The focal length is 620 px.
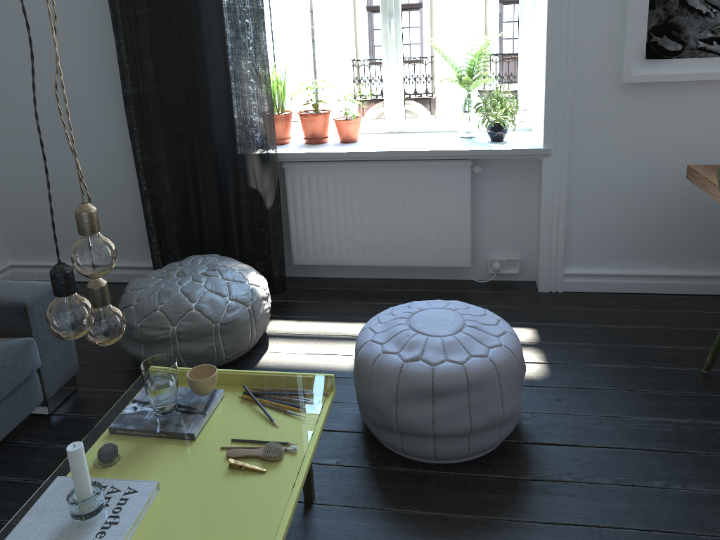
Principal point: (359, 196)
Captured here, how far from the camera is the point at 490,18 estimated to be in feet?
11.1

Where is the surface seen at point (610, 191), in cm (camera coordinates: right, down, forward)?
(124, -2, 307)

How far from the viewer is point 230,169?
126 inches

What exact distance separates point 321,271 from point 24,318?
165 centimetres

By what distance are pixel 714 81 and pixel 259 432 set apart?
972cm

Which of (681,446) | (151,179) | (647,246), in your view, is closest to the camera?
(681,446)

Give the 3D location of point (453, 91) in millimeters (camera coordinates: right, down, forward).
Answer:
(533, -597, 3540)

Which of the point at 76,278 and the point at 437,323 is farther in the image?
the point at 76,278

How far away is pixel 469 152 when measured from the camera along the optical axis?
3.10 meters

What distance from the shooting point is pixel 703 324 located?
2.84 metres

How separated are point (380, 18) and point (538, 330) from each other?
188 cm

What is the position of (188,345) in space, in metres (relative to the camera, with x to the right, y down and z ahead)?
(-0.71, 0.62, 2.55)

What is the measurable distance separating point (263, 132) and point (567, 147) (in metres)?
1.50

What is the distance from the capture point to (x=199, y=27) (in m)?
3.05

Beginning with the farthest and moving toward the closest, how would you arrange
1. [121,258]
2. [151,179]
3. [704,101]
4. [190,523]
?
[190,523] > [121,258] > [151,179] > [704,101]

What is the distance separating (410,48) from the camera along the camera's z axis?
138 inches

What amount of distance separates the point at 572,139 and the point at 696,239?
2.61ft

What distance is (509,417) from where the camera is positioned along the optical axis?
2.02m

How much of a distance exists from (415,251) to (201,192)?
118 centimetres

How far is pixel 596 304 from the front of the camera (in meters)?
3.08

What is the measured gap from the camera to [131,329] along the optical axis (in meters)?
2.60

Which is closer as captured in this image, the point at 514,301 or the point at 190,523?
the point at 514,301

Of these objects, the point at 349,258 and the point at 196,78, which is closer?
the point at 196,78
